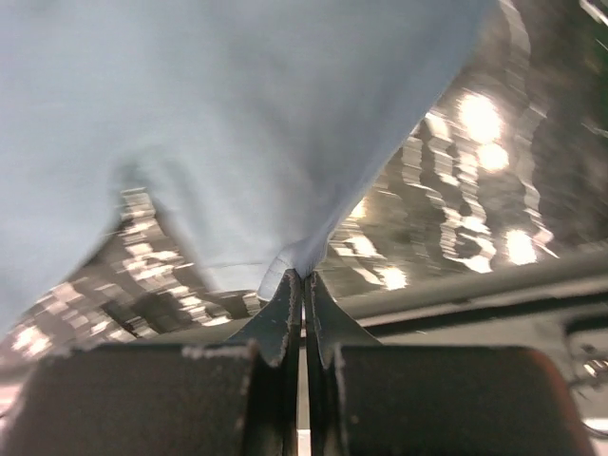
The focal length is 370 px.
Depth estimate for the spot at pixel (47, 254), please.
about 31.9 centimeters
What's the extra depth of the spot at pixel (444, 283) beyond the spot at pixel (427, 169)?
about 4.2 centimeters
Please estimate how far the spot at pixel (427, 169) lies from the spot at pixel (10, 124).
about 26.6 centimeters
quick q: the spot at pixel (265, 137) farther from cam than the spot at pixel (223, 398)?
yes
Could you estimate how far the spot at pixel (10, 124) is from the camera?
about 24.3 centimeters
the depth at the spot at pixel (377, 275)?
about 24.3 centimeters
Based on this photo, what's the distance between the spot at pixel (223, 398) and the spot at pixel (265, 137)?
about 18.6 centimeters
